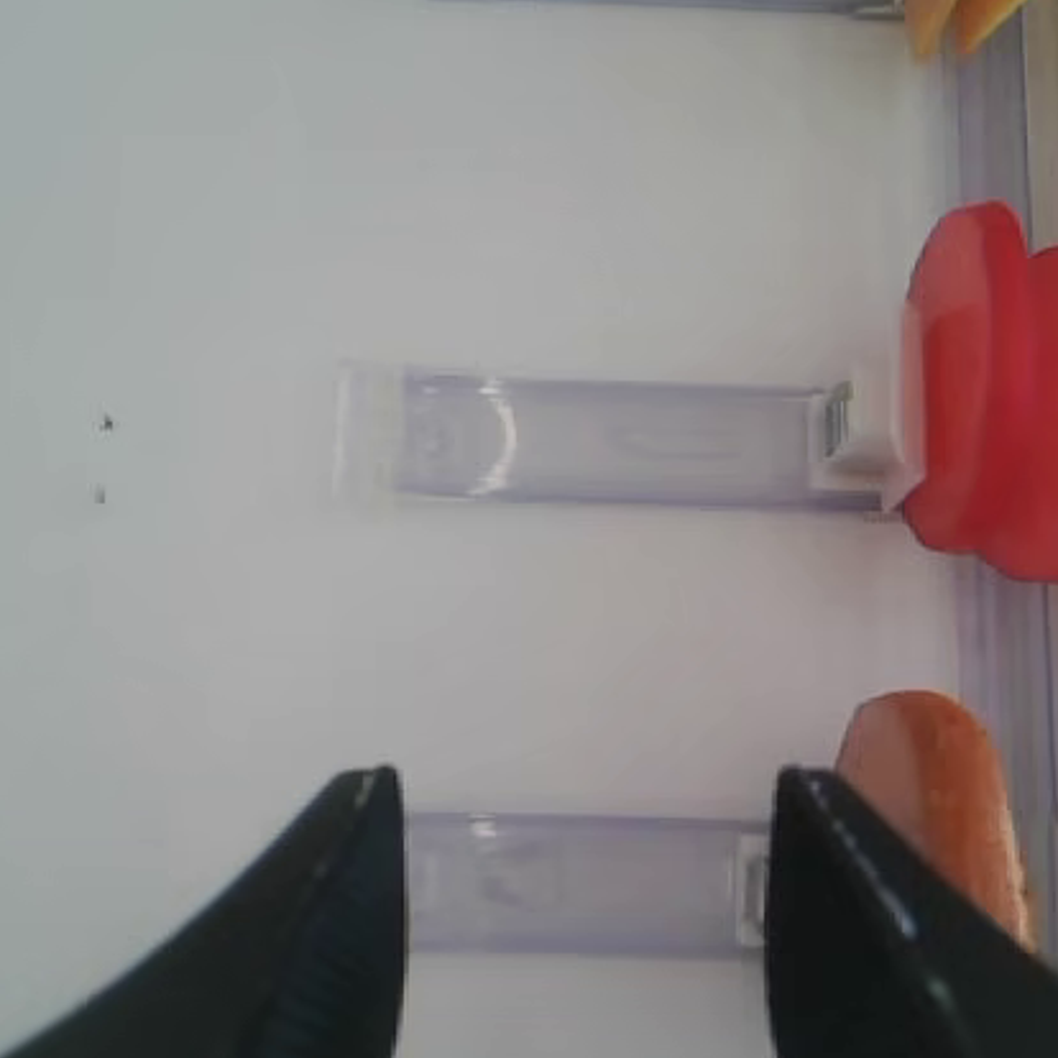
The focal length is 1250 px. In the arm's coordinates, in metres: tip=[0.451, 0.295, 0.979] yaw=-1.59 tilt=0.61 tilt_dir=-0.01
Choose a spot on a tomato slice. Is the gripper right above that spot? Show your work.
Tomato slice: pixel (967, 292)
Spot straight below the gripper: (581, 826)
Gap right in the picture ≈ 0.084 m
Gap up in the picture ≈ 0.113 m
Picture right, in the arm's axes = (cos(yaw), sin(yaw)) = (cos(-1.59), sin(-1.59)) = (-0.019, -1.000)
Picture up, in the arm's axes = (-sin(yaw), cos(yaw)) = (1.000, -0.019)
Move = gap right × picture right + gap up × picture up = 0.084 × (-0.019, -1.000) + 0.113 × (1.000, -0.019) = (0.111, -0.086) m
New position = tip + move = (0.451, 0.295) + (0.111, -0.086) = (0.562, 0.209) m
Length of the move = √(0.111² + (-0.086)²) = 0.140 m
Lined up (within 0.02 m)? 0.140 ≥ 0.02, so no
